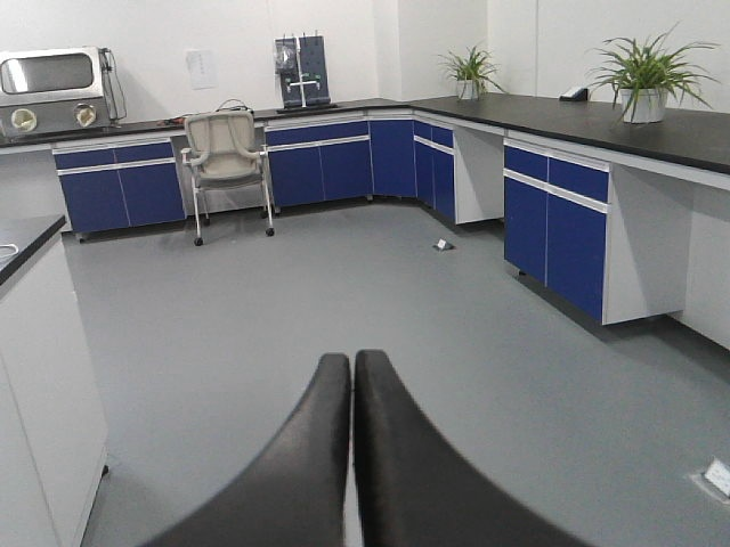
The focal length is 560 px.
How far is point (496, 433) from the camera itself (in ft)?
5.526

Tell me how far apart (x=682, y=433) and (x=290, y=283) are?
6.259 ft

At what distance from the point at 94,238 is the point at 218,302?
192.8 centimetres

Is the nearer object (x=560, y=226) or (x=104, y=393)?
(x=104, y=393)

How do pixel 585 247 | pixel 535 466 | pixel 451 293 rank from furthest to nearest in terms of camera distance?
pixel 451 293 → pixel 585 247 → pixel 535 466

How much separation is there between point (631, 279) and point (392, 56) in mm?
2819

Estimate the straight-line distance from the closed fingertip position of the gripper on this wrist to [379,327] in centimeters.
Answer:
231.3

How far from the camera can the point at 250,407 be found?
192.8cm

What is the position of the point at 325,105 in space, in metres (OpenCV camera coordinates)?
(-0.208, -1.163, 4.580)

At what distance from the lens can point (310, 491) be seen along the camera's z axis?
0.225 ft

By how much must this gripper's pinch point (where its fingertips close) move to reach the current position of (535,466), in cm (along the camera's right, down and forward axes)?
(50.2, 56.7, 142.0)

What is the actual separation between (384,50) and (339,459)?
15.373 feet

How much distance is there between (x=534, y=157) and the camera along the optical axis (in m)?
2.363

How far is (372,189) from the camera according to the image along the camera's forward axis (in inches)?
173.32

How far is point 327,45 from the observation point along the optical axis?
15.312 ft

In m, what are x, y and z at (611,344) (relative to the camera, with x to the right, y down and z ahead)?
(0.969, 0.360, 2.103)

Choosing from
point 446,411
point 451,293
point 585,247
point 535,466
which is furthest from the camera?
point 451,293

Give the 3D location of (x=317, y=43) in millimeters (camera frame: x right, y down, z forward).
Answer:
(-274, -1671, 4611)

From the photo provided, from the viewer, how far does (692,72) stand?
233.5 centimetres

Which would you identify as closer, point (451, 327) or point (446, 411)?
point (446, 411)

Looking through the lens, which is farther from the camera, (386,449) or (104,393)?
(104,393)

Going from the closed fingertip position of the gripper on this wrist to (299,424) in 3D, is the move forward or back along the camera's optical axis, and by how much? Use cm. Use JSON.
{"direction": "back", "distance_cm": 3.4}

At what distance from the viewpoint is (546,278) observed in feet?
7.948

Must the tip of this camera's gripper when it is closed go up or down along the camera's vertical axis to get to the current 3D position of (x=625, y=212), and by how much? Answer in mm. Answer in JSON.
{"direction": "up", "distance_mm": 153}

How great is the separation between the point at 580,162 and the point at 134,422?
5.949ft

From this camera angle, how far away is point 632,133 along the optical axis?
195.1cm

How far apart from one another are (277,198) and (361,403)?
4.227m
